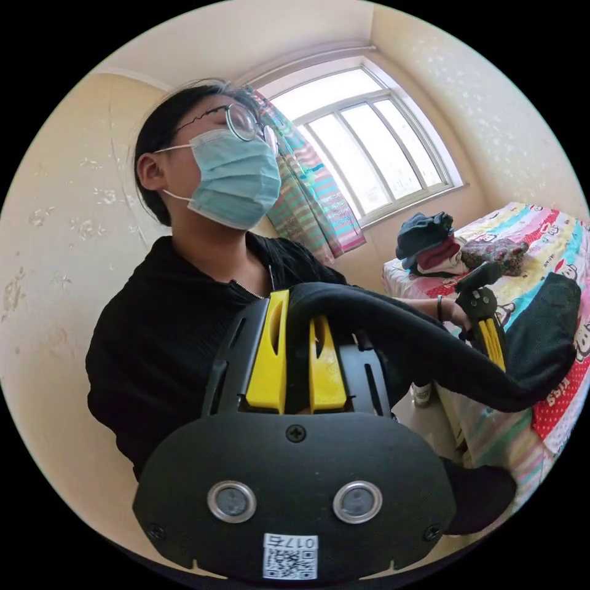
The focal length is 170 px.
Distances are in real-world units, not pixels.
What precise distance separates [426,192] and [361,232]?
2.998 ft

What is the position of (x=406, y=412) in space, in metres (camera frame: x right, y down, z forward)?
(0.702, 0.711, 0.803)

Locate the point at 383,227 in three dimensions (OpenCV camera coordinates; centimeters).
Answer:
(86.3, -70.6, 145.7)

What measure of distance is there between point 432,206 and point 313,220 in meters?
1.24

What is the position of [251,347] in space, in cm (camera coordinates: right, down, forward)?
(-2.1, 2.3, 7.8)

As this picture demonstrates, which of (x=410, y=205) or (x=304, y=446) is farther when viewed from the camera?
(x=410, y=205)

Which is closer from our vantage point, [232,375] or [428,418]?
[232,375]

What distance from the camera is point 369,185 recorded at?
1.44 meters

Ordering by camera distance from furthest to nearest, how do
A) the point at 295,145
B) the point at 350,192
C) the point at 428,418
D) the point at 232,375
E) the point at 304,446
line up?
the point at 350,192 → the point at 295,145 → the point at 428,418 → the point at 232,375 → the point at 304,446

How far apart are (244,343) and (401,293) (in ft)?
3.65

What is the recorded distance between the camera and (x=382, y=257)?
5.076 ft

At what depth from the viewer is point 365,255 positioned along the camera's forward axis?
5.022 feet

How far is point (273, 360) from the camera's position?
74mm

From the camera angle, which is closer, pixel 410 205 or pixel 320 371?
pixel 320 371

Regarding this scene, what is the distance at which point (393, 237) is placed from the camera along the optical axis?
147.4 cm

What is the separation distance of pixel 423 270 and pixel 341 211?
0.91 m

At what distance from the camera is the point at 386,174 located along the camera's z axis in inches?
52.77

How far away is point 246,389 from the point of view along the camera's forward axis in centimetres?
6.2

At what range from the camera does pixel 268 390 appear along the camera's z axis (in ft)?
0.20

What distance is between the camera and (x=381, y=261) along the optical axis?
1.54 meters

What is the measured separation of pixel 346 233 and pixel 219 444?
5.312ft

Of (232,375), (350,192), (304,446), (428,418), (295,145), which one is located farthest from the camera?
(350,192)

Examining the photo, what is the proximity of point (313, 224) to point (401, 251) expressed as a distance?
74.0cm
